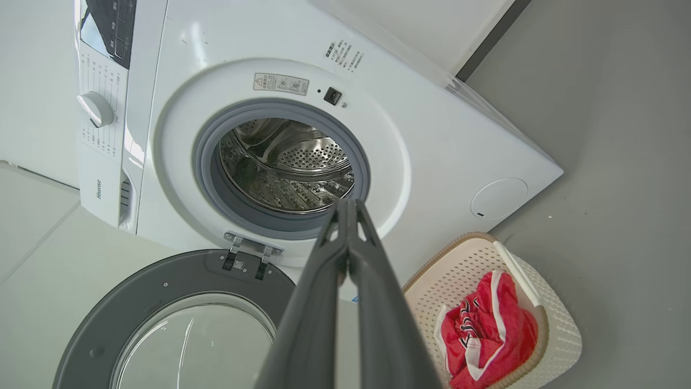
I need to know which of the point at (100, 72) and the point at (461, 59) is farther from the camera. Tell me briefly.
The point at (461, 59), by depth.
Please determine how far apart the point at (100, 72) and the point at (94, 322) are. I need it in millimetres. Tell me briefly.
About 426 millimeters.
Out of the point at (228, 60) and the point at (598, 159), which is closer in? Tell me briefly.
Closer: the point at (228, 60)
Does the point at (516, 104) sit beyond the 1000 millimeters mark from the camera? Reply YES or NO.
NO
